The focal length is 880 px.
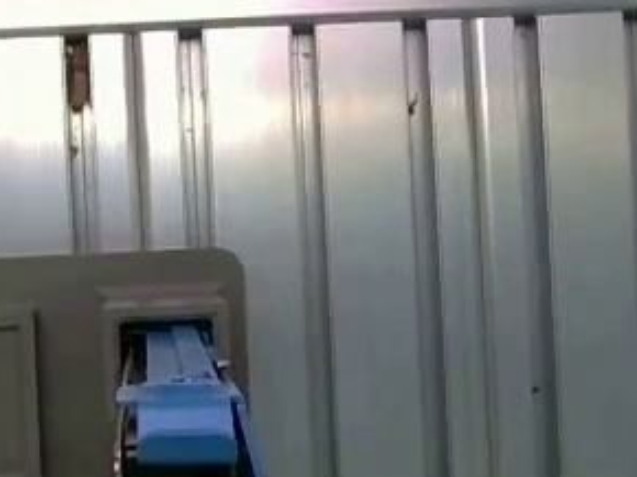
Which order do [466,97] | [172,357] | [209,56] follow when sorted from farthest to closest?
1. [466,97]
2. [209,56]
3. [172,357]

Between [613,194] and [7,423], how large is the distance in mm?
228

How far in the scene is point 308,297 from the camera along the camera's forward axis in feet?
1.034

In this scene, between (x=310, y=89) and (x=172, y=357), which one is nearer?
(x=172, y=357)

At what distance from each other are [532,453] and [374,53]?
15.4 centimetres

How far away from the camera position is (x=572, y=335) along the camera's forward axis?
0.334 m

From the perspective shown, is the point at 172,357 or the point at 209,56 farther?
the point at 209,56

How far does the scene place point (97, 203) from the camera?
0.299 m

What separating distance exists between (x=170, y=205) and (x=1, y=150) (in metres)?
0.062

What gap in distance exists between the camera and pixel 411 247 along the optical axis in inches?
12.65

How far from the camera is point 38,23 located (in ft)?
0.957

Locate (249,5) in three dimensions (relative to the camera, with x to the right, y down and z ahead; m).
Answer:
(-0.024, -0.082, 0.306)

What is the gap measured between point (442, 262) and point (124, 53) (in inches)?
5.32

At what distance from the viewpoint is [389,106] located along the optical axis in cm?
31.8

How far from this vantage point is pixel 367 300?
319 mm

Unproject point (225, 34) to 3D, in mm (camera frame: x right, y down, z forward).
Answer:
(-33, -72, 306)

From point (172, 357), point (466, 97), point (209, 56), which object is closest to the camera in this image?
point (172, 357)

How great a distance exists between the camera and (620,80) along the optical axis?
33.4 centimetres

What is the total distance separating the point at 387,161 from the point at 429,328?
6.1 centimetres

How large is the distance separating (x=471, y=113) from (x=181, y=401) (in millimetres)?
203

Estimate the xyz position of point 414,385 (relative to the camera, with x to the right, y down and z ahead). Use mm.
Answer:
(33, 52, 322)

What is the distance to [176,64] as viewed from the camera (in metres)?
0.303

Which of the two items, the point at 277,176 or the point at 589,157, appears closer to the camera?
the point at 277,176
